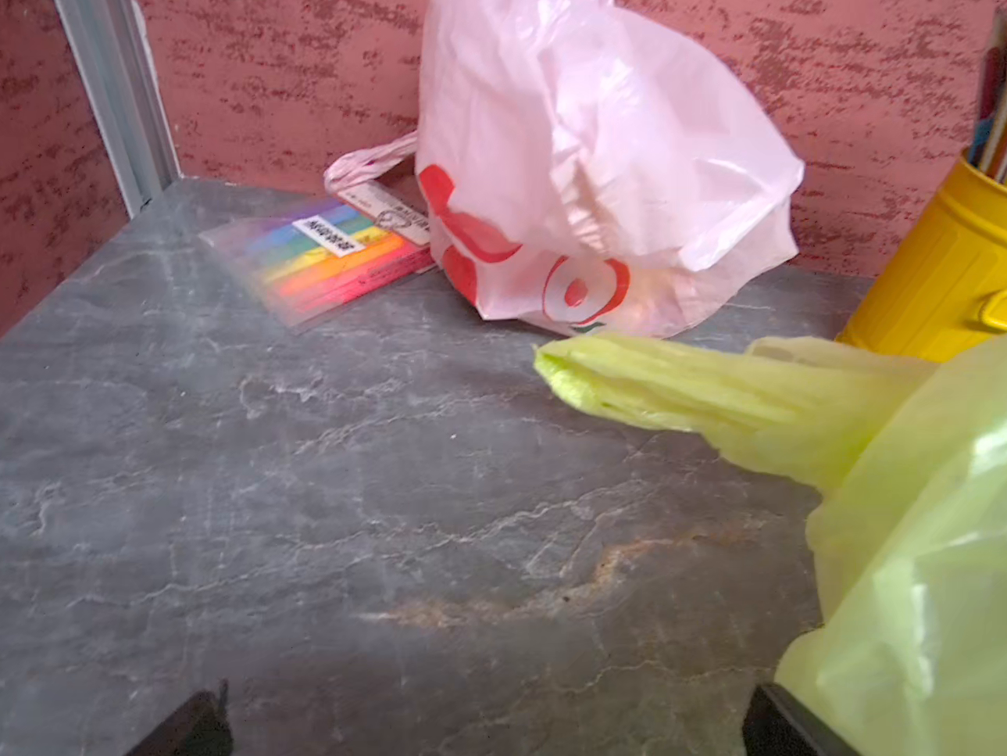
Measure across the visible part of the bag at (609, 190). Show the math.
Physical size: about 16.8 cm
Endpoints: (425, 38), (733, 292)
Size in pixels = sqrt((733 - 425)^2 + (292 - 38)^2) = 399 px
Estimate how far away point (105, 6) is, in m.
0.343
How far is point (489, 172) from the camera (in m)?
0.168
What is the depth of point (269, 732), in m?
0.165
